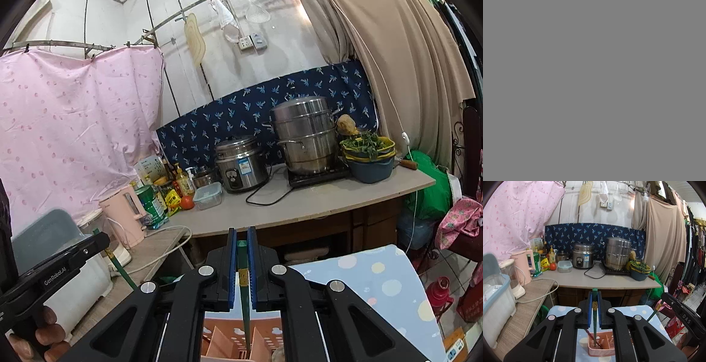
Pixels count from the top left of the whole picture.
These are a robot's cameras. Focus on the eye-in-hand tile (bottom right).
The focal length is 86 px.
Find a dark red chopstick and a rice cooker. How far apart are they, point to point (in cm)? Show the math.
Dark red chopstick: at (590, 334), depth ≈ 20.5 cm
Rice cooker: at (583, 257), depth ≈ 84.7 cm
Offset in the image plane ≈ 34.0 cm
Depth offset = 84.7 - 20.5 = 64.2 cm
Distance = √(offset in the image plane² + depth offset²) = √(34.0² + 64.2²) = 72.6 cm
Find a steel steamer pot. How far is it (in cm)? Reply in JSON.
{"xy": [617, 255], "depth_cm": 77.6}
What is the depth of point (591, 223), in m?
0.96
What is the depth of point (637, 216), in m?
0.96
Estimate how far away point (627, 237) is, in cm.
106.2
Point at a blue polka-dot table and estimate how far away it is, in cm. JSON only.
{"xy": [640, 308], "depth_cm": 47.7}
